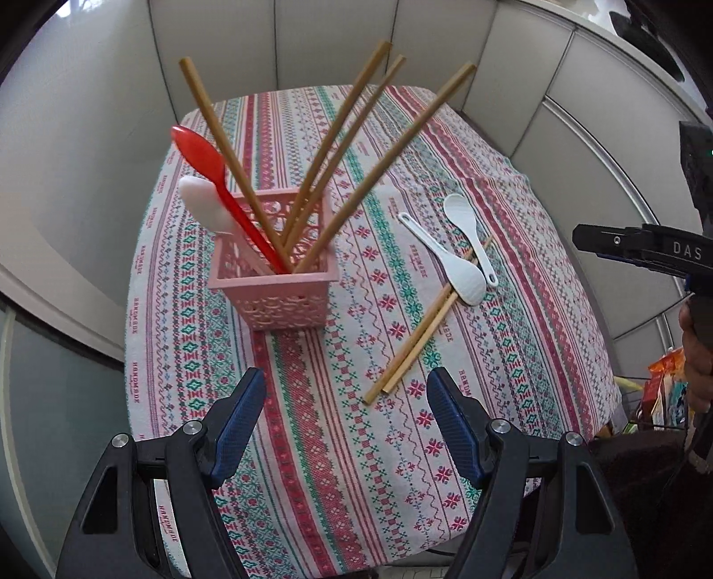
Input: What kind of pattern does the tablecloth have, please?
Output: Colourful stripes of geometric and floral motifs
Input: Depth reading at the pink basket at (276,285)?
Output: About 15.8cm
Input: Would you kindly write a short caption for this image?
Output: Spoons and wooden sticks in and around a small basket on a table.
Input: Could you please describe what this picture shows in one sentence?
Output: A gripper with two blue-padded fingers is over a table with a patterned cloth, where a pink basket holds spoons and wooden sticks while more spoons and sticks lie beside it.
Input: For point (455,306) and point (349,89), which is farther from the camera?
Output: Point (349,89)
